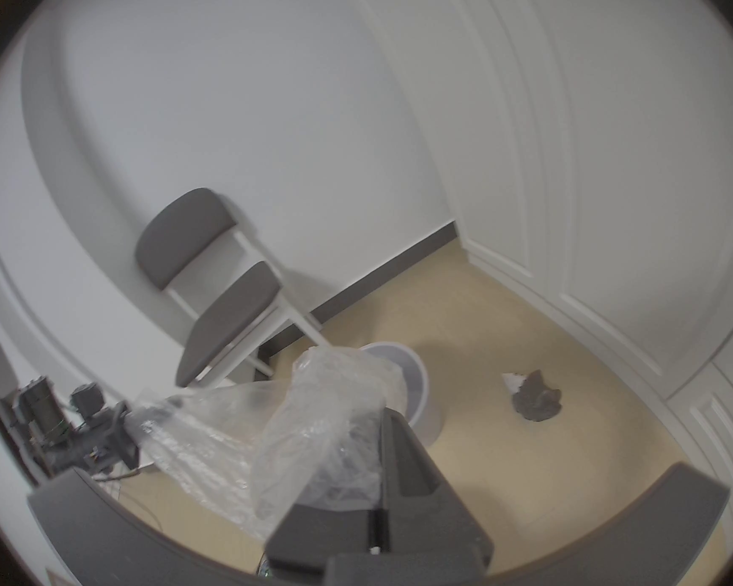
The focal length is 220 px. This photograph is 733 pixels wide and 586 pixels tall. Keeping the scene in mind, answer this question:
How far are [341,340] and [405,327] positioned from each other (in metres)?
0.29

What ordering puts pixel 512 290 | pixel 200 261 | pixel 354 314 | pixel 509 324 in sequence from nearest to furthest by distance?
1. pixel 509 324
2. pixel 512 290
3. pixel 200 261
4. pixel 354 314

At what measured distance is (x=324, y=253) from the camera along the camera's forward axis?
901mm

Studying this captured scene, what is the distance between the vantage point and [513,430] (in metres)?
0.39

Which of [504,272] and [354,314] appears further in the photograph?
[354,314]

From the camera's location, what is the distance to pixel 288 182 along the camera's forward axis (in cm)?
72.0

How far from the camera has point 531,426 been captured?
1.237 feet

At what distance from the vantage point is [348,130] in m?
0.68

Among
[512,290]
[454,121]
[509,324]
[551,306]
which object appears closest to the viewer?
[454,121]

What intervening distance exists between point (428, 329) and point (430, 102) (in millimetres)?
688

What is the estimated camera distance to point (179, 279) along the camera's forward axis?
2.383ft

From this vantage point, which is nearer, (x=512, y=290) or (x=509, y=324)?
(x=509, y=324)

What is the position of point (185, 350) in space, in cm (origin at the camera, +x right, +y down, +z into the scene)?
(-55.3, 17.1, 53.8)

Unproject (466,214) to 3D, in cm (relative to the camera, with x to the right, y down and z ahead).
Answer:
(32.7, -26.0, 65.6)

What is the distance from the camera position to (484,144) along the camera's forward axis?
38.9 centimetres

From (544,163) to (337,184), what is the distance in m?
0.67

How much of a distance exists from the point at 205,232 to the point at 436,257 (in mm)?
962

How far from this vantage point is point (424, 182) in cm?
85.8

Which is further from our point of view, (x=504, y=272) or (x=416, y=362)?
(x=504, y=272)

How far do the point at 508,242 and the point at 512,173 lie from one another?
0.21 meters

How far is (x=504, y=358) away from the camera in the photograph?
53.1 cm

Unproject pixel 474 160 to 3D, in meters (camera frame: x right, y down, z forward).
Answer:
(0.265, -0.330, 0.457)

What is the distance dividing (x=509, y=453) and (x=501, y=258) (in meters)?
0.54
